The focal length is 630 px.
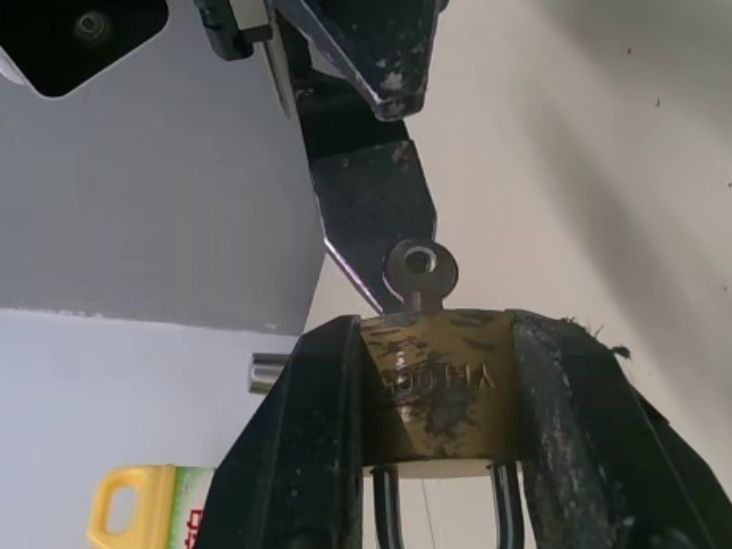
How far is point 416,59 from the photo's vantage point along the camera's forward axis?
8.3cm

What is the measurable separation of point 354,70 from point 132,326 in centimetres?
76.9

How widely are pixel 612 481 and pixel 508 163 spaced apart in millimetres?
231

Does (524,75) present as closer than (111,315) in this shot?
Yes

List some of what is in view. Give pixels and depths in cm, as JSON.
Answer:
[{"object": "brass padlock", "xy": [440, 399], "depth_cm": 8.7}]

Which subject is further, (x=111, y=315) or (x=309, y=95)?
(x=111, y=315)

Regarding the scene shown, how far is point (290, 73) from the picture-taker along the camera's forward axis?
146 mm

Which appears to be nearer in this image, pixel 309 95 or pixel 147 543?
pixel 309 95

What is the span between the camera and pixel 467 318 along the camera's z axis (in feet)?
0.304

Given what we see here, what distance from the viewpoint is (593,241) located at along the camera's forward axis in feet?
0.689

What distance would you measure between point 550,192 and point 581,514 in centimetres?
19.1

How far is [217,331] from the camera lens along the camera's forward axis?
81.6 cm

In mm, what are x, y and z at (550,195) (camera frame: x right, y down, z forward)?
(72, -31, 240)

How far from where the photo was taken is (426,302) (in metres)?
0.110

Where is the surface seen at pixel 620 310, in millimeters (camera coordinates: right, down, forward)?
(80, 11, 192)

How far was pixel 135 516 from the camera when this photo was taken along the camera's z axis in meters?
0.533

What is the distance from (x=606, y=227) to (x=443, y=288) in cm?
11.6

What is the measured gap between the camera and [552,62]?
0.246 m
